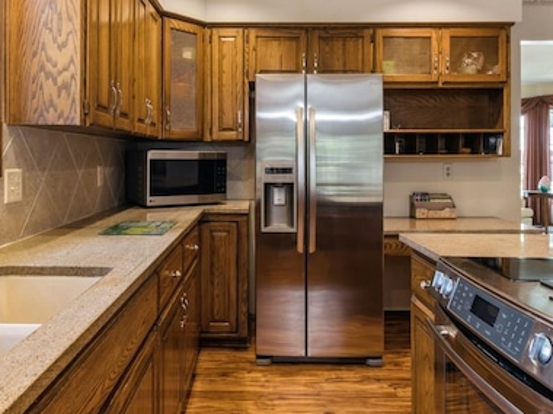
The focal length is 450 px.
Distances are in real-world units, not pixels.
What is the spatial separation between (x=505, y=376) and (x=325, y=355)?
6.40 feet

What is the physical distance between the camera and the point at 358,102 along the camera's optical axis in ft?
8.94

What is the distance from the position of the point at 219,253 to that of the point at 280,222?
480 mm

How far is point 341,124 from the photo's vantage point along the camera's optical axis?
8.99 ft

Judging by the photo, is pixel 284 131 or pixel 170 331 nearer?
pixel 170 331

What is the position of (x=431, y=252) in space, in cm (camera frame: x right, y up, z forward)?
(55, -15, 165)

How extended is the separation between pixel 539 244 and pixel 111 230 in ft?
5.79

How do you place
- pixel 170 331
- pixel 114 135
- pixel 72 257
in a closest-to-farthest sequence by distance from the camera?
pixel 72 257 → pixel 170 331 → pixel 114 135

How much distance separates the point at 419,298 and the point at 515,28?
2909 millimetres

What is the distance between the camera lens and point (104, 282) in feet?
3.91

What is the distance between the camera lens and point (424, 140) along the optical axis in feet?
11.6

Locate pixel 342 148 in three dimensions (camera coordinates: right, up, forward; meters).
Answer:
(0.40, 0.36, 2.75)

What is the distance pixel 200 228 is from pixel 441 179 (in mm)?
2009

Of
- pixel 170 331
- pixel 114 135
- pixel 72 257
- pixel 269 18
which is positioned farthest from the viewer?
pixel 269 18

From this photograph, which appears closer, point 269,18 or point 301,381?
point 301,381

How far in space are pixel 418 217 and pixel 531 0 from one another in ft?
6.56

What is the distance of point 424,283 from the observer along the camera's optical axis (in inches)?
69.3

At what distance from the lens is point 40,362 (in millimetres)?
727

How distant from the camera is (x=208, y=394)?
250cm

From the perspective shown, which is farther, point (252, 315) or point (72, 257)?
point (252, 315)

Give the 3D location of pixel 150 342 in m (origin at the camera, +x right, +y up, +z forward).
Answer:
(-0.42, -0.44, 1.50)

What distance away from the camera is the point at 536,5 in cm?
367

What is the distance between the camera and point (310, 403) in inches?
96.9
